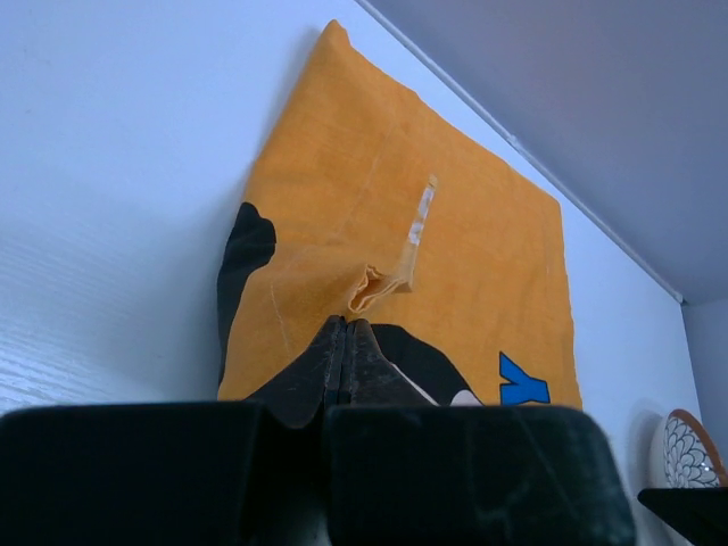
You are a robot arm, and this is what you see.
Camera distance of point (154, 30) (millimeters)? 327
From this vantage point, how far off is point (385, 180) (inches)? 16.6
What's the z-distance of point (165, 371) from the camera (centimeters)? 25.5
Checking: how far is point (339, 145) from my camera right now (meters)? 0.399
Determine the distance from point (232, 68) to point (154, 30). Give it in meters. 0.060
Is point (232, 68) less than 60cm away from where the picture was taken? yes
